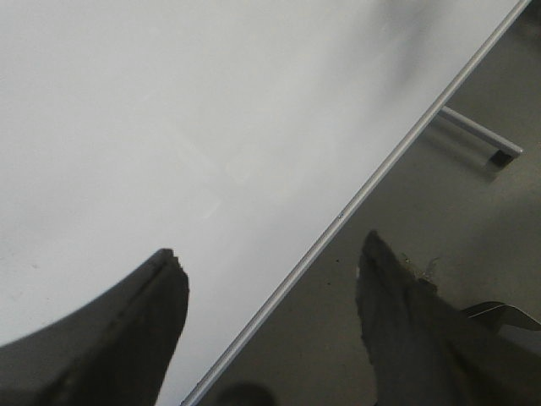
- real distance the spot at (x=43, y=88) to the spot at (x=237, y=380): 97 cm.
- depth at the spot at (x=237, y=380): 107 cm.
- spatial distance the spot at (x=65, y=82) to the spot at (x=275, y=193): 22 cm.
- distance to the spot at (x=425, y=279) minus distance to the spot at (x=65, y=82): 82 cm.
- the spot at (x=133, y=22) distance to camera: 30 cm.
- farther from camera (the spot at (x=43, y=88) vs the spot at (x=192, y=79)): The spot at (x=192, y=79).
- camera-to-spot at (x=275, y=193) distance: 43 cm.
